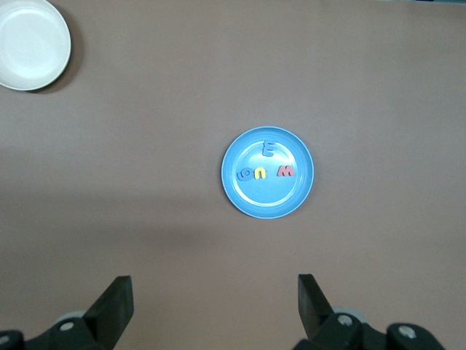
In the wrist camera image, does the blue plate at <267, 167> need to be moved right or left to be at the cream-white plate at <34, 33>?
left
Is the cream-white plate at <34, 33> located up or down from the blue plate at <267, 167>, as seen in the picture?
up
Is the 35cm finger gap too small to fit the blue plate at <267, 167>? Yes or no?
No
